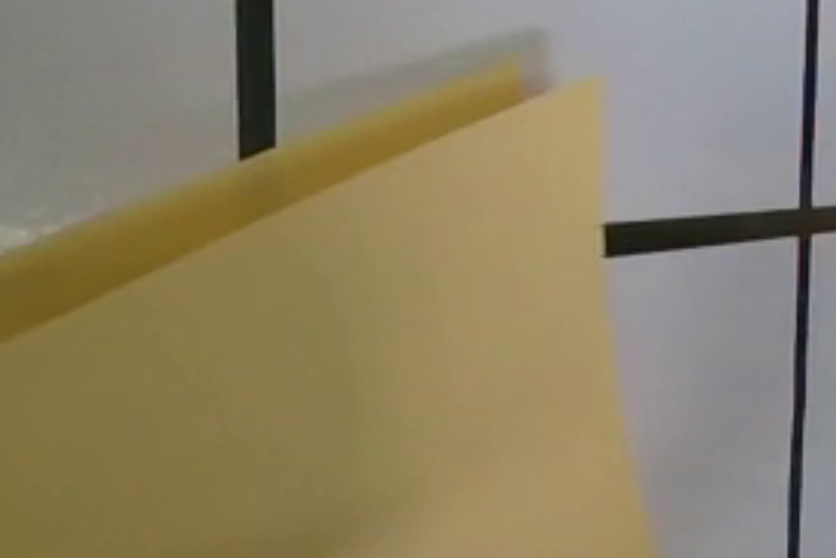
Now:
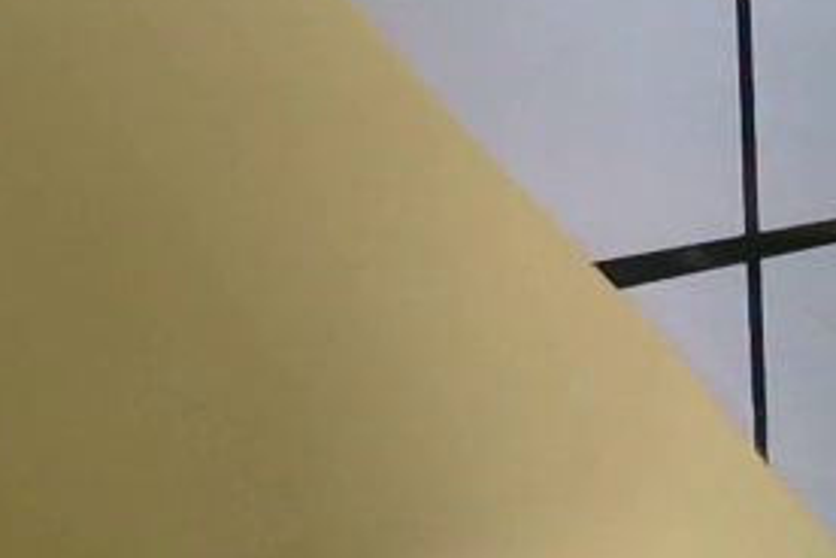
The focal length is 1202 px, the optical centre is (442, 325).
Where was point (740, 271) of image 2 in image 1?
[792, 244]
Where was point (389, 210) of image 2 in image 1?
[478, 144]
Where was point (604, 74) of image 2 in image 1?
[684, 29]
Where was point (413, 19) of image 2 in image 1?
out of view
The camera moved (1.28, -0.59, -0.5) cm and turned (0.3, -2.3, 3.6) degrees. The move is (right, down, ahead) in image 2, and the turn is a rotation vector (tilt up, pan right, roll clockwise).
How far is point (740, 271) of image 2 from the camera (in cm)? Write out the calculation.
Match in image 1: (792, 244)
Lens distortion: small
With the camera's turn undone = (792, 244) rotated by (-0.3, 2.3, -3.6) degrees = (839, 226)
Parallax in x = 839 - 740 = 99 px
Pixels from centre = 839 - 442 = 397 px
Depth = (focal length · move right - pixels from centre · move ahead) / parallax = (1202 · 1.28 - 397 · (-0.5)) / 99 = (1538.56 - (-198.5)) / 99 = 1737.06 / 99 = 17.5 cm
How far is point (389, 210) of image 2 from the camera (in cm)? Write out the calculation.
Match in image 1: (478, 144)
Lens distortion: small
With the camera's turn undone = (478, 144) rotated by (-0.3, 2.3, -3.6) degrees = (515, 147)
Parallax in x = 515 - 389 = 126 px
Pixels from centre = 515 - 442 = 73 px
Depth = (focal length · move right - pixels from centre · move ahead) / parallax = (1202 · 1.28 - 73 · (-0.5)) / 126 = (1538.56 - (-36.5)) / 126 = 1575.06 / 126 = 12.5 cm
